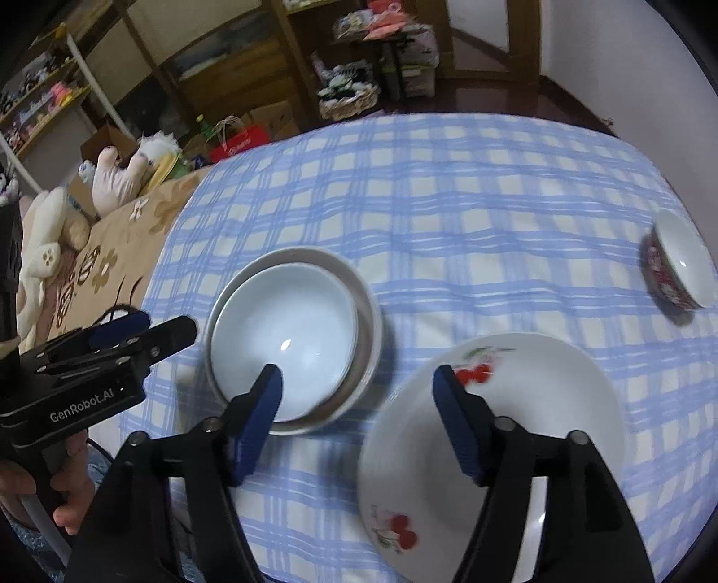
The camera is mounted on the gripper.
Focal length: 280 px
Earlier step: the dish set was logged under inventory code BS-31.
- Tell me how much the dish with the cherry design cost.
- I can't tell what it cost from a photo.
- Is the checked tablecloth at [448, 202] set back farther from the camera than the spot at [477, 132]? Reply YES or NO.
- NO
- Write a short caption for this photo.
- Dishes on a cloth-covered table, seen from a gripper's camera.
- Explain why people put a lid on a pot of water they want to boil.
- A lid traps heat and steam, so the water boils sooner.
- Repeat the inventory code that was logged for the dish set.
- The dish set was logged under inventory code BS-31.
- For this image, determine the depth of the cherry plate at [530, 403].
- 6.2 in
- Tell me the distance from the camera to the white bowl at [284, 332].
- 8.5 in
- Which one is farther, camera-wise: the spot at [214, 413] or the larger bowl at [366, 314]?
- the spot at [214, 413]
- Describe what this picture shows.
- A black gripper with two jaws is held over a table covered in a checked cloth, with several dishes on it and stuffed toys in the room behind.
